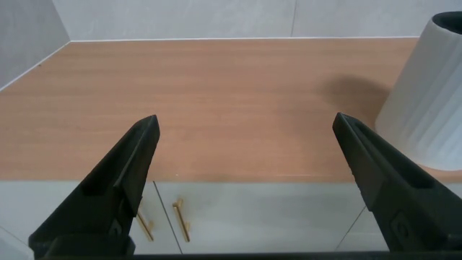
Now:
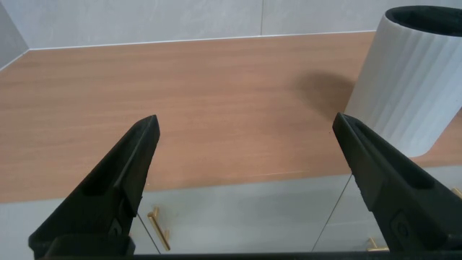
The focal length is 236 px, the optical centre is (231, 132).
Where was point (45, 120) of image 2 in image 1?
[83, 107]
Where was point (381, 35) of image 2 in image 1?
[426, 41]
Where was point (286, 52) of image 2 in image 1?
[316, 55]
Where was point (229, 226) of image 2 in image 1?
[250, 224]
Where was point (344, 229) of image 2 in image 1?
[366, 239]
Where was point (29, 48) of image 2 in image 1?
[70, 39]
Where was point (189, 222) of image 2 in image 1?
[212, 216]
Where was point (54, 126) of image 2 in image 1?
[91, 113]
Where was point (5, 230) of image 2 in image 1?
[44, 206]
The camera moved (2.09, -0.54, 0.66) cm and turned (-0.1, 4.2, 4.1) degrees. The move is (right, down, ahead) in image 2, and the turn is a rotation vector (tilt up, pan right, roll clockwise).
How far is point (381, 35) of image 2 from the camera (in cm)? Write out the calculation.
Same point in image 1: (426, 41)
Lens distortion: small
Corrected for the turn = (426, 41) rotated by (0.1, -4.2, -4.1) degrees = (392, 33)
Disparity in x = 392 - 381 = 11 px
Pixels from centre = 392 - 231 = 161 px
Depth = (focal length * move right - pixels from centre * move ahead) / disparity = (236 * 2.09 - 161 * 0.66) / 11 = (493.24 - 106.26) / 11 = 386.98 / 11 = 35.2 cm
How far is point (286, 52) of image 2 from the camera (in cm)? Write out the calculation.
Same point in image 1: (316, 55)
Lens distortion: small
Corrected for the turn = (316, 55) rotated by (0.1, -4.2, -4.1) degrees = (291, 51)
Disparity in x = 291 - 286 = 5 px, too small to triangulate
Estimated depth: about 71.1 cm
